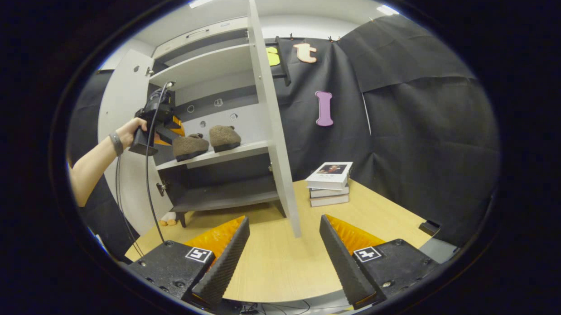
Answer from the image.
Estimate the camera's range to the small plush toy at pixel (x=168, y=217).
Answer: 507 mm
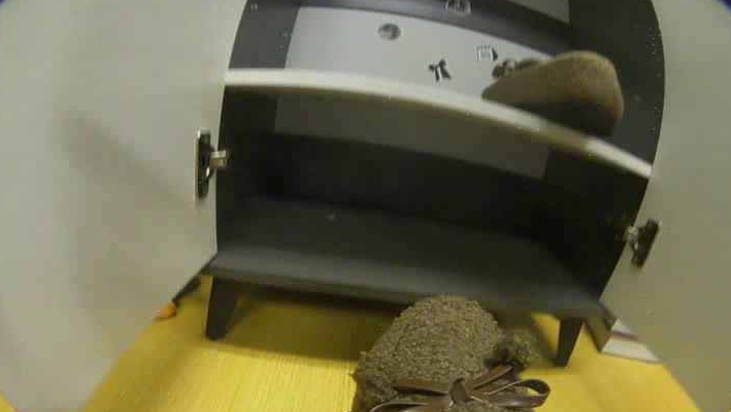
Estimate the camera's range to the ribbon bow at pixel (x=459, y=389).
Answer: 102 mm
